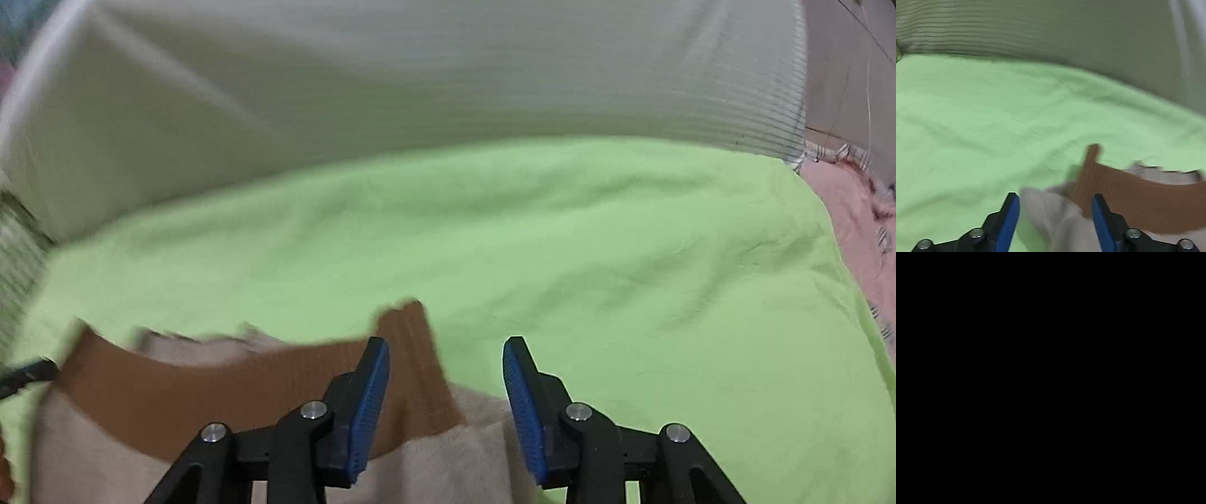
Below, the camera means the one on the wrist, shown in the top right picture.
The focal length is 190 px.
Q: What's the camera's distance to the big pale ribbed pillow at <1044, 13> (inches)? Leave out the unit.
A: 11.0
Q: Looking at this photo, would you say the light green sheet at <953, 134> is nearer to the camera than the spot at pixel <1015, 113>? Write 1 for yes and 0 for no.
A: 1
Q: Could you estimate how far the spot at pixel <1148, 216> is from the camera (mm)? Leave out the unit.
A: 170
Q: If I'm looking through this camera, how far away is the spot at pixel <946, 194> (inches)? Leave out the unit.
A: 6.3
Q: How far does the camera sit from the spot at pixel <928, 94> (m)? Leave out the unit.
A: 0.229
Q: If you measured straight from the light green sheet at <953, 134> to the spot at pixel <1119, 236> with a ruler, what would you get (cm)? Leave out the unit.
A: 21.2
